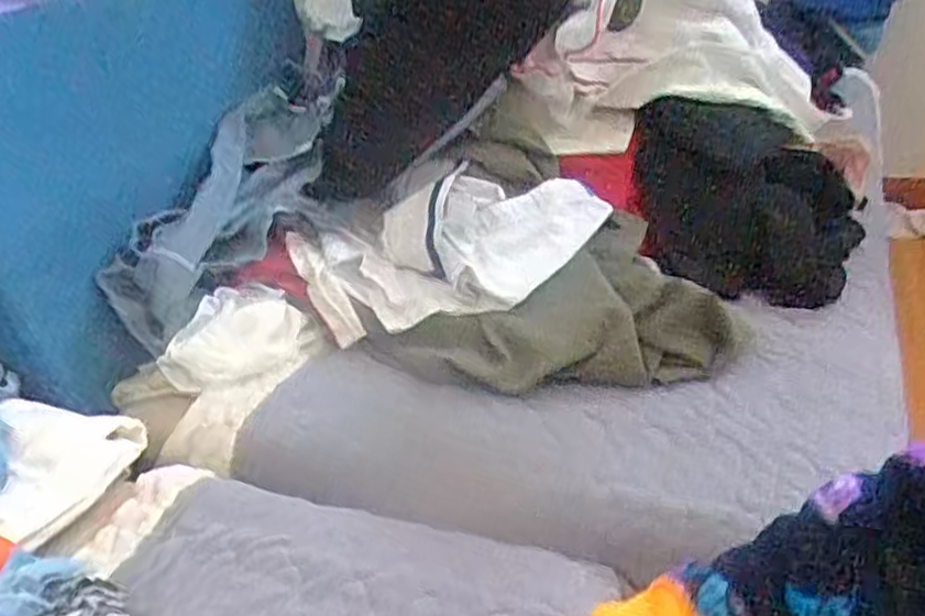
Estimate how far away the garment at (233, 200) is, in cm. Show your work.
Endpoints: (340, 79), (130, 334)
Real span ~ 34.1 cm
Apparent span = sqrt((340 - 130)**2 + (334 - 79)**2) = 330 px
Focal length ~ 790 px
Depth = focal length * real span / apparent span = 790 * 34.1 / 330 = 81.6 cm
